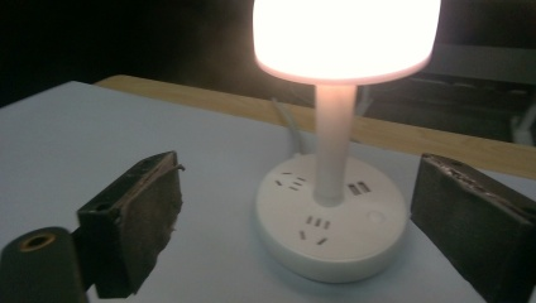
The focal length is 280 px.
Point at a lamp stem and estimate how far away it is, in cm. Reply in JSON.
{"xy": [335, 96], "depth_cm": 15.6}
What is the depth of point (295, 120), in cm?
38.8
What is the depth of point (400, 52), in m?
0.118
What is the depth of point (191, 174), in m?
0.296
